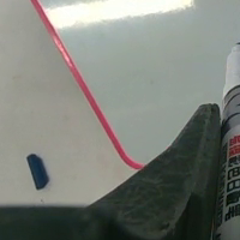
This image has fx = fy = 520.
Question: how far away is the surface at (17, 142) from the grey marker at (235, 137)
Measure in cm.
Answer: About 56.6 cm apart.

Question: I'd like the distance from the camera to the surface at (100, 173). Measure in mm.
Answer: The camera is 584 mm from the surface at (100, 173).

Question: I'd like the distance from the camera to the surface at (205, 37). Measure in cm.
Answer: About 44.5 cm from the camera.

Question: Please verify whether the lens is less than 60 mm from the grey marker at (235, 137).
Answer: no

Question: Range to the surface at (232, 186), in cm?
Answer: 10.8 cm.

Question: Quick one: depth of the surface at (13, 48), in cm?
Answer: It's 71.2 cm away.

